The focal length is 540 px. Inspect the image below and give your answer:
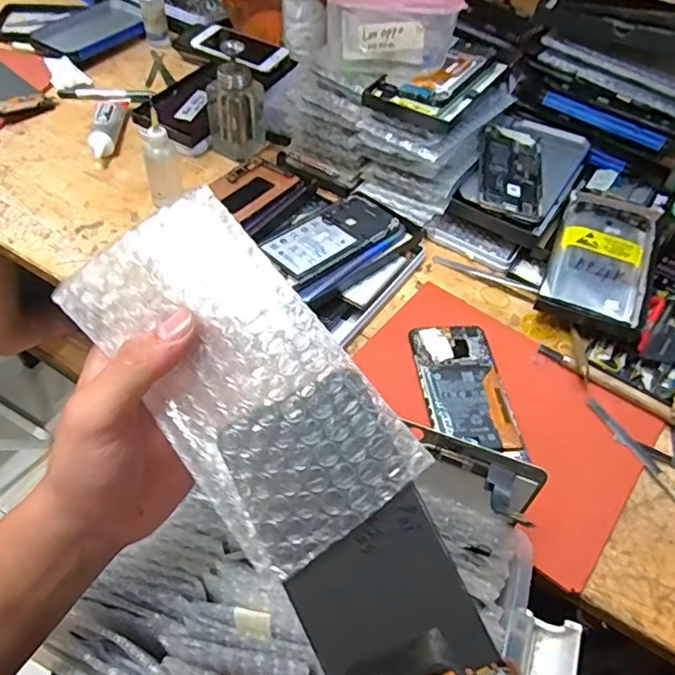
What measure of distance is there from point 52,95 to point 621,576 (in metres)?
0.837

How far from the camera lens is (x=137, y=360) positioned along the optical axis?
22.8 centimetres

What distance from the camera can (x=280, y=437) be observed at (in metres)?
0.230

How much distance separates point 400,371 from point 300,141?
0.996 ft

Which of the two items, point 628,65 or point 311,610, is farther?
point 628,65

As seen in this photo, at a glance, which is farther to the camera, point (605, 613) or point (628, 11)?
point (628, 11)

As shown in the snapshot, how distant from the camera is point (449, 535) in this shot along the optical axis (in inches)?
14.39

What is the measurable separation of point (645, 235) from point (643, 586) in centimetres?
35.0

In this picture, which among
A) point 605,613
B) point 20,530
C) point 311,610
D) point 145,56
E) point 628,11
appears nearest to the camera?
point 311,610

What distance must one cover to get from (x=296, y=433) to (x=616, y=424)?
360mm

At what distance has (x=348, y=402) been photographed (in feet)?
0.763

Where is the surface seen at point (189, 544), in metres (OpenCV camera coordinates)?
(-0.101, 0.140, 0.350)

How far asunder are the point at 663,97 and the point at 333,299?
402 millimetres

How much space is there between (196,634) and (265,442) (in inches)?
6.91

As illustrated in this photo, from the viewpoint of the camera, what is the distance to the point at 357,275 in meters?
0.538

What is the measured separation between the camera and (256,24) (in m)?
0.841

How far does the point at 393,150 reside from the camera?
56.8cm

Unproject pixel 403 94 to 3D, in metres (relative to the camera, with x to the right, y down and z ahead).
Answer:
(0.062, -0.234, 0.551)

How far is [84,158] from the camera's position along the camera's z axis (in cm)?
64.8

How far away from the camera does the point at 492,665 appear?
22.1cm

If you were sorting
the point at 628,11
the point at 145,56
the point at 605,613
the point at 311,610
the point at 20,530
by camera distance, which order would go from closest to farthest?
the point at 311,610
the point at 20,530
the point at 605,613
the point at 628,11
the point at 145,56

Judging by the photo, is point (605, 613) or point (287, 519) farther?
point (605, 613)

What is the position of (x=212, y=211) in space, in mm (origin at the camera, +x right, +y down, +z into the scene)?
(-60, -59, 260)
